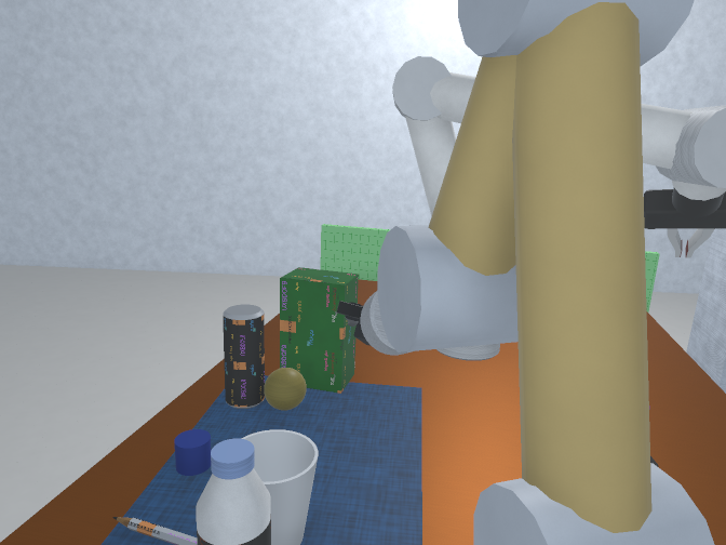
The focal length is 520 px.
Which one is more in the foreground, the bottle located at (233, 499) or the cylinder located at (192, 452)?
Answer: the bottle
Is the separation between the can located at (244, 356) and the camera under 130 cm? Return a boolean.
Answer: true
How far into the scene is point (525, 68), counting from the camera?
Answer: 26.5 cm
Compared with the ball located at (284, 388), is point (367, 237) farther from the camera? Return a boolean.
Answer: true
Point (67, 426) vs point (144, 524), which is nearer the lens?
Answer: point (144, 524)
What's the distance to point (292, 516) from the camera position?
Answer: 44.8 cm
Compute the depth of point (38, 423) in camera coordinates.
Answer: 176.2 cm
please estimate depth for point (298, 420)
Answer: 68.5 cm
